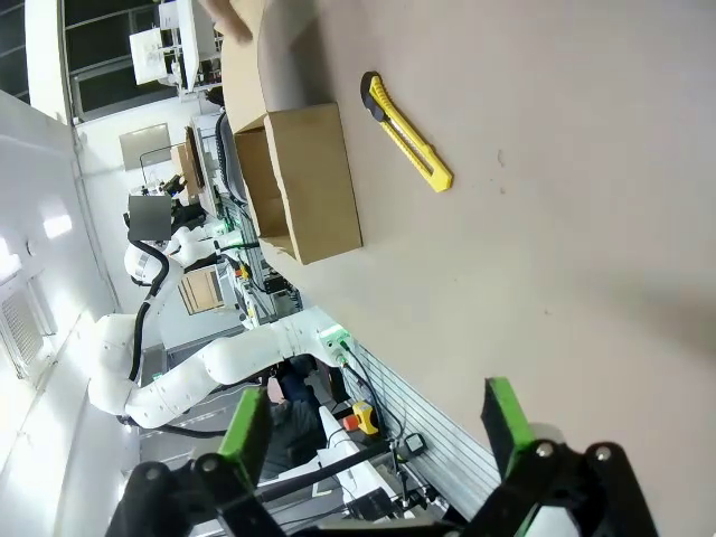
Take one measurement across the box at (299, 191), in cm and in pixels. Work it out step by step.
Physical size ≈ 17.9 cm
Edge pixels: (284, 110), (312, 261)
Size in the image = √((312 − 284)² + (261 − 110)²) = 154 px
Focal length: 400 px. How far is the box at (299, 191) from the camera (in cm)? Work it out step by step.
Distance from the camera = focal length × physical size ÷ size in the image = 400 × 17.9 ÷ 154 = 46.5 cm
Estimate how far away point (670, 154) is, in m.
0.148
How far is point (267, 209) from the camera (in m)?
0.671
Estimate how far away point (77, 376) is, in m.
3.125
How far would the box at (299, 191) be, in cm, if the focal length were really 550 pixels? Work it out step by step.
Distance from the camera = focal length × physical size ÷ size in the image = 550 × 17.9 ÷ 154 = 63.9 cm
